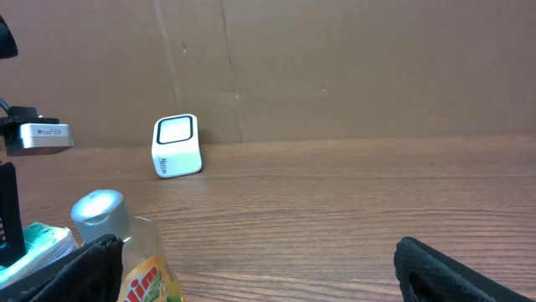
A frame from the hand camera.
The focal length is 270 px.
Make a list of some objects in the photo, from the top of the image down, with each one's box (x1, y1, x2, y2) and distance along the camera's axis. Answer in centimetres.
1. white digital timer: [152, 114, 202, 178], 51.6 cm
2. clear plastic bottle: [71, 190, 184, 302], 20.6 cm

